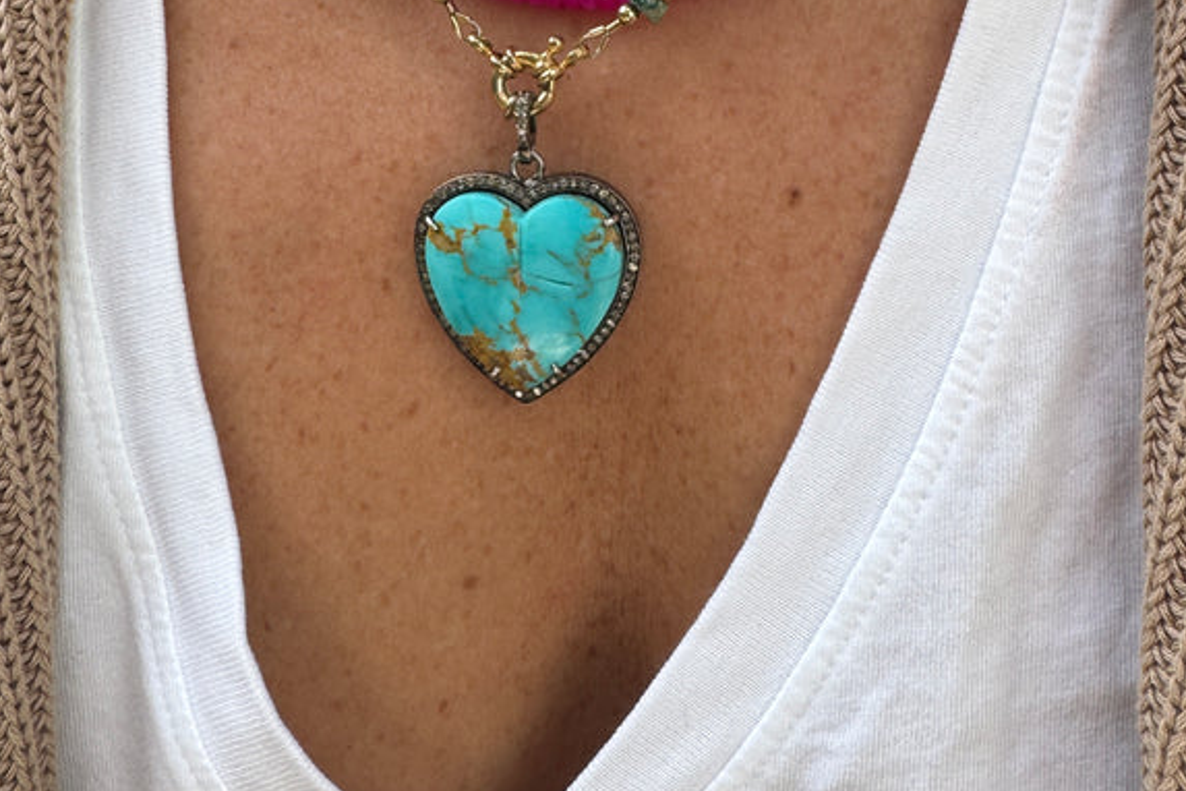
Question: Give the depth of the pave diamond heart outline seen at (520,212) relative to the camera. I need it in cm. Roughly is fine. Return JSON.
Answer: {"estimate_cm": 42}

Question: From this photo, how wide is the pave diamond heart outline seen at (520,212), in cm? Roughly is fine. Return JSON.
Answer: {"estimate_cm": 3}

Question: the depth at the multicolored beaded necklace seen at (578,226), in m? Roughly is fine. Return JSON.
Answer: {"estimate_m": 0.42}

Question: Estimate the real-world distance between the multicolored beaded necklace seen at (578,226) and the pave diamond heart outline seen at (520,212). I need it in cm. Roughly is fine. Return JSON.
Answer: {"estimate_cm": 1}

